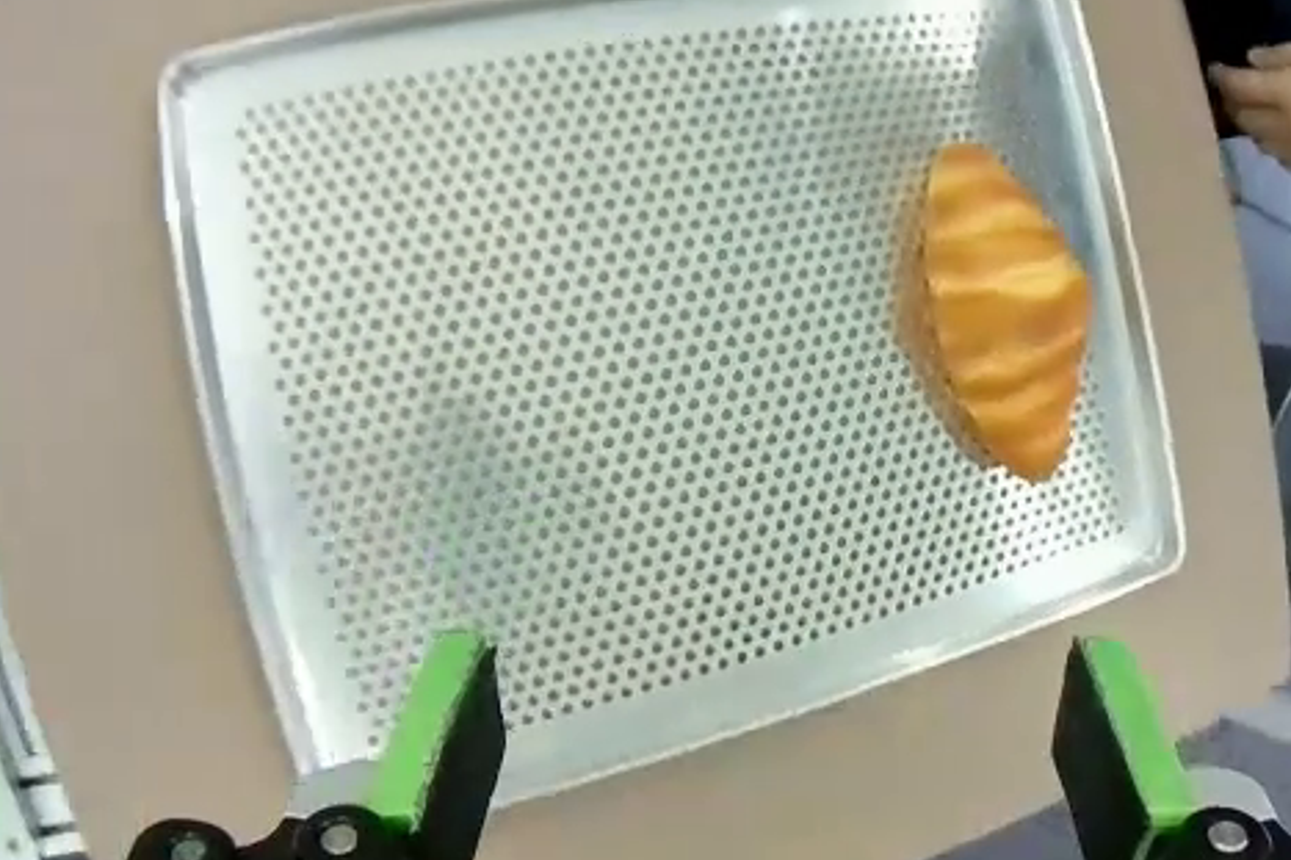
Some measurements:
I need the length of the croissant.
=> about 0.131 meters
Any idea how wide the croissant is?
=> about 0.068 meters
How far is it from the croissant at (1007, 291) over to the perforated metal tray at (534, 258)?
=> about 0.185 meters
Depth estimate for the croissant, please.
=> about 0.388 meters
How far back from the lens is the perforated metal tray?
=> about 0.375 meters
